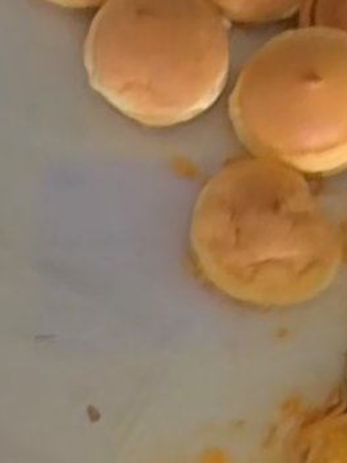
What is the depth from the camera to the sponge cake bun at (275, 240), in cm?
48.6
